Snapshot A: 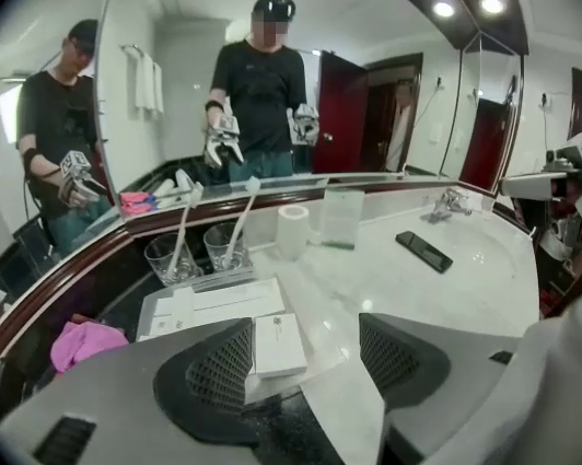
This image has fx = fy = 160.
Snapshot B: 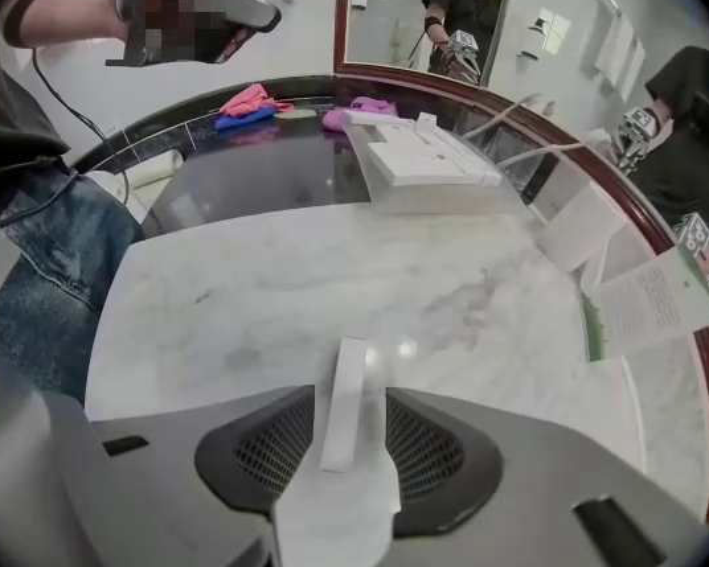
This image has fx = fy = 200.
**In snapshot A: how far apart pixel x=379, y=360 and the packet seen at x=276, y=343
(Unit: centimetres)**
Roughly 14.1 centimeters

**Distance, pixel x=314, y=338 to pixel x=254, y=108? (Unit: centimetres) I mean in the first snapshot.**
Roughly 97.2 centimeters

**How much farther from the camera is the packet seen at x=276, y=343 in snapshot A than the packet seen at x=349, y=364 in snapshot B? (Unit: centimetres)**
5.5 centimeters

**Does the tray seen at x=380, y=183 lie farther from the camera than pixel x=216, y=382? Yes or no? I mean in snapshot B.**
Yes

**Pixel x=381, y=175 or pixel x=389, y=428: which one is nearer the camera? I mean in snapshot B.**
Pixel x=389, y=428

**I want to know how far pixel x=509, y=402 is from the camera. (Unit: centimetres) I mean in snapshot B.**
Roughly 11.5 centimeters

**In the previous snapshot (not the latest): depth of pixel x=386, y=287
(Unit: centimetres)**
Roughly 29.4 centimeters

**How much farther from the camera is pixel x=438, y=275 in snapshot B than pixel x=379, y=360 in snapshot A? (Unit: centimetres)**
11.2 centimeters

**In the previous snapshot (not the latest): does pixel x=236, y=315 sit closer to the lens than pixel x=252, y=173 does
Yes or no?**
Yes

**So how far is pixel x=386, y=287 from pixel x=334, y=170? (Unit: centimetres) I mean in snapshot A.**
Roughly 173.3 centimeters

